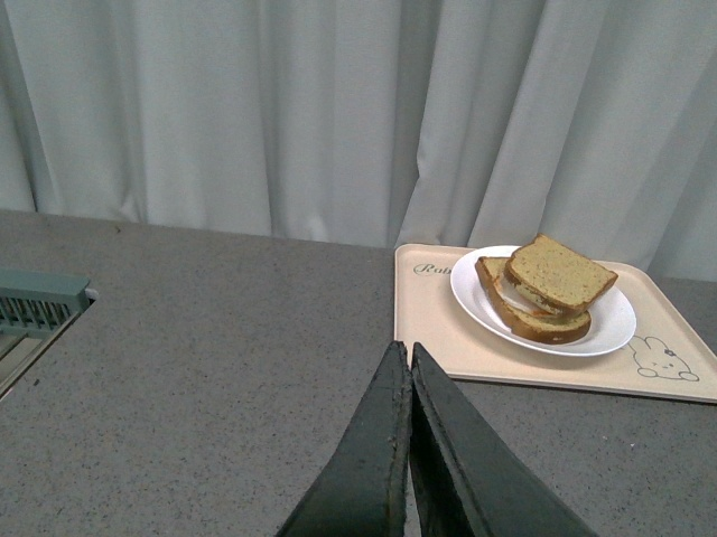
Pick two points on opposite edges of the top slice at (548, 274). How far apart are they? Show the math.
True size: about 10.6 cm
Edges: (512, 254), (595, 300)
Apparent size = sqrt((595 - 512)^2 + (300 - 254)^2) = 95 px
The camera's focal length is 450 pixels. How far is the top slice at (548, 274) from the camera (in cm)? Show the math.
Depth = focal length * true size / apparent size = 450 * 10.6 / 95 = 50.2 cm
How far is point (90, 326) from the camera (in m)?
0.51
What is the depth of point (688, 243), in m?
0.66
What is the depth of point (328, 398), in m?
0.44
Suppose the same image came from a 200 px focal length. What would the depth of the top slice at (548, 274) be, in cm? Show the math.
Depth = focal length * true size / apparent size = 200 * 10.6 / 95 = 22.3 cm
